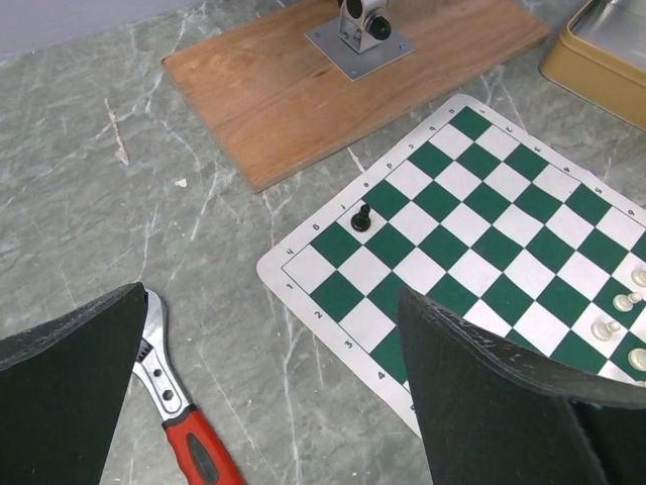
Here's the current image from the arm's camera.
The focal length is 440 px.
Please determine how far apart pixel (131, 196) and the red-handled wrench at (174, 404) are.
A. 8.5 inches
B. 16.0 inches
A

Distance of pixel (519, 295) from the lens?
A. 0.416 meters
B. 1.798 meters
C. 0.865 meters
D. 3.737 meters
A

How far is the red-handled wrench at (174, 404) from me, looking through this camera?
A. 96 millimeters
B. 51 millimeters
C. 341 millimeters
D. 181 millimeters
C

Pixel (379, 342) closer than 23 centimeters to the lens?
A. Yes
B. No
B

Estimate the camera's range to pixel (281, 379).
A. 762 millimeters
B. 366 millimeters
B

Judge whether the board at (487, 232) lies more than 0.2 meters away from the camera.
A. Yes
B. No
A

